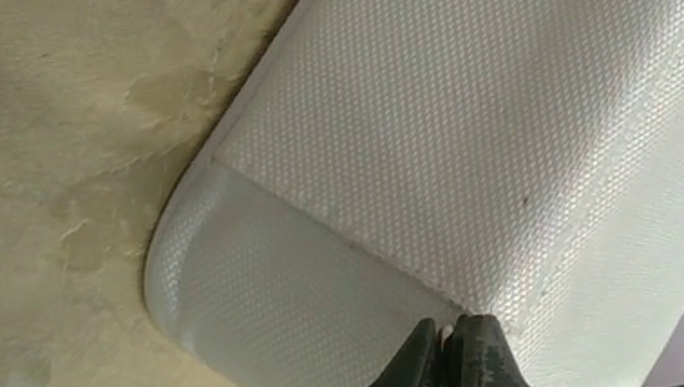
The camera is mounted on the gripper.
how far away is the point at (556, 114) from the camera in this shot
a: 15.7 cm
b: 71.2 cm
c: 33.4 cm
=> a
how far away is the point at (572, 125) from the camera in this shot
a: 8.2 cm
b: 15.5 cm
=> b
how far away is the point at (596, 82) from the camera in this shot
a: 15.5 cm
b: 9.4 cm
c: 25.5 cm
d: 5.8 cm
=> a
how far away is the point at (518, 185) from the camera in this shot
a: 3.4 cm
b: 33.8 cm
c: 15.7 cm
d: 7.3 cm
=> c
